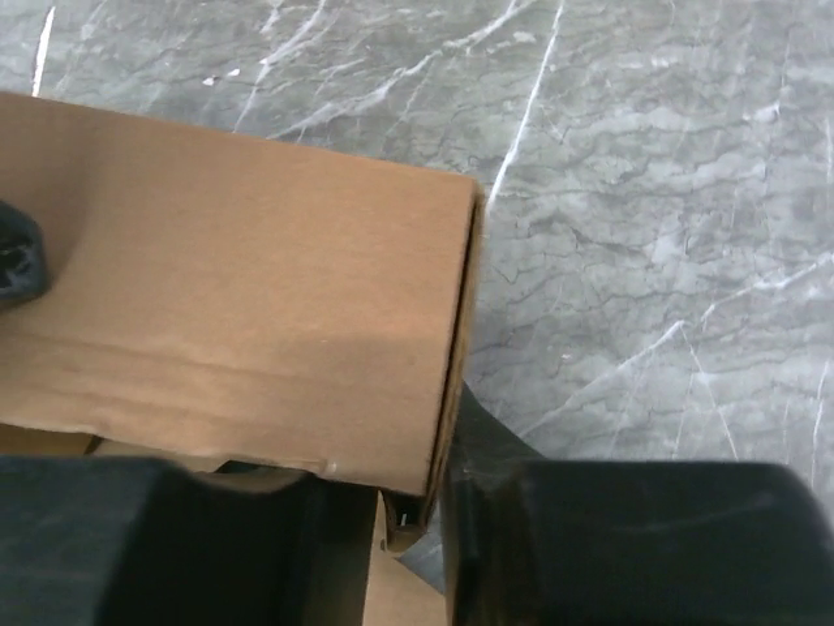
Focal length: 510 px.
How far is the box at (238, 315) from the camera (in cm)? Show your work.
True span ~ 6.7 cm
Edge pixels: (52, 281), (462, 356)
Apparent span = sqrt((462 - 52)**2 + (356 - 281)**2) = 417 px
Distance from the camera = focal length * true span / apparent span = 510 * 6.7 / 417 = 8.2 cm
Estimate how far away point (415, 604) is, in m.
0.168
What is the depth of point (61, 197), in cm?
8.8
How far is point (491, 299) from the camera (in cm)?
19.2
